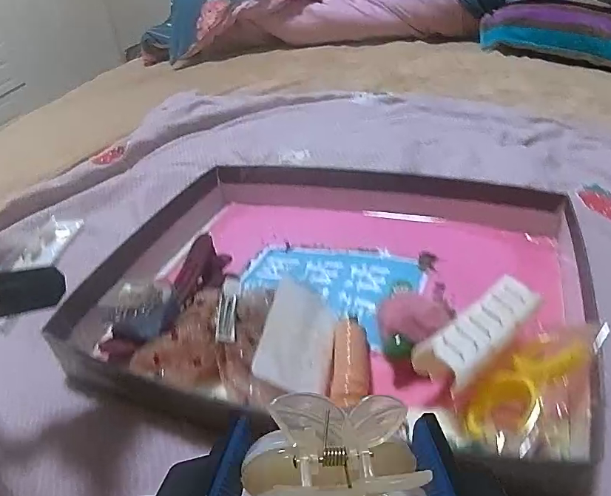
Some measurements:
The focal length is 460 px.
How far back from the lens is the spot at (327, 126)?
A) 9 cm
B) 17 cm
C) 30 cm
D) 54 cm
D

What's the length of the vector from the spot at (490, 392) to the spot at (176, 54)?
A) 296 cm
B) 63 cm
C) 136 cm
C

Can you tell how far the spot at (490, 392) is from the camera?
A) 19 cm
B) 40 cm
A

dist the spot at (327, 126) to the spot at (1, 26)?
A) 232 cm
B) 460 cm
A

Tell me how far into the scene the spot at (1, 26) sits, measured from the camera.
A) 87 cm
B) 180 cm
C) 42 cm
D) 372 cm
B

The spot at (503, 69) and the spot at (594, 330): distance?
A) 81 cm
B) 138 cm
A

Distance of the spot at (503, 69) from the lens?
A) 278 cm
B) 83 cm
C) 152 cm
B

